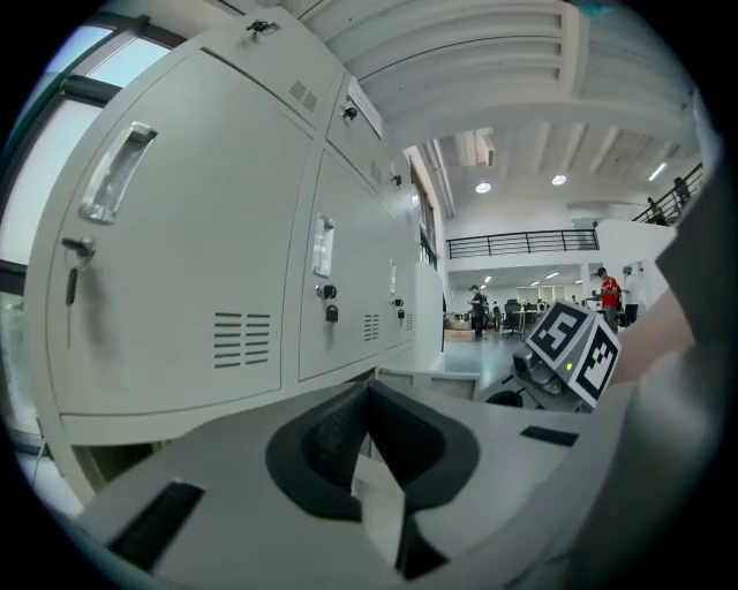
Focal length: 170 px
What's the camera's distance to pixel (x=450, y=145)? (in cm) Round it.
357cm
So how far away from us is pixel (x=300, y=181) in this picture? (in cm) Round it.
24cm
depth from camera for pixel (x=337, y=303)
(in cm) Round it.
31cm
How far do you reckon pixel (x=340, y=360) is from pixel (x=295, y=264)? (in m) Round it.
0.19m
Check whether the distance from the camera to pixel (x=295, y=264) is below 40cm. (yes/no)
Yes
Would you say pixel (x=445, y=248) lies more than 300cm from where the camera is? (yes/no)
Yes
